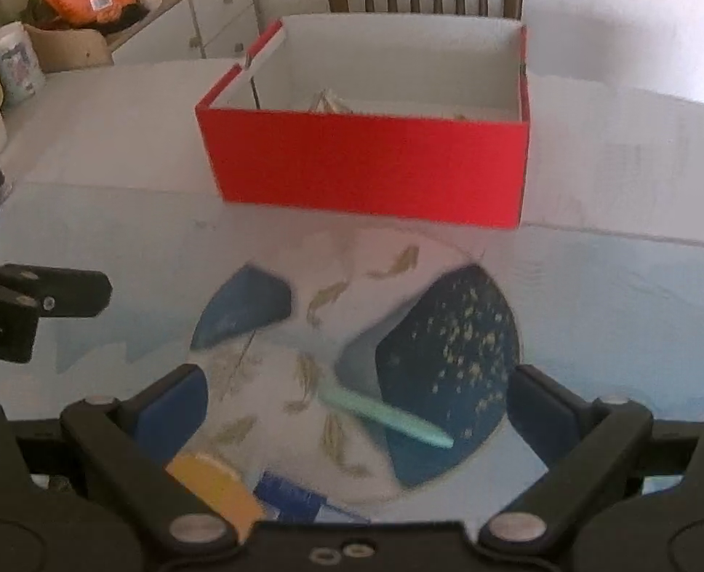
Any idea how far pixel (52, 111) is from pixel (254, 351) (inches)?
Answer:
24
Say whether pixel (254, 351) is located less than 40 inches from the camera that shot this.
Answer:
Yes
Pixel (455, 424) is less than 30 inches from camera, true?
Answer:
Yes
I need to know which is nearer the camera, pixel (336, 385) or pixel (15, 59).
Answer:
pixel (336, 385)
Pixel (544, 20) is how far from the camera (inches)?
Answer:
44
Estimate the distance between the camera and pixel (281, 541). Use inches.
Answer:
2
Distance of pixel (52, 111) from the lens (inches)?
Answer:
28
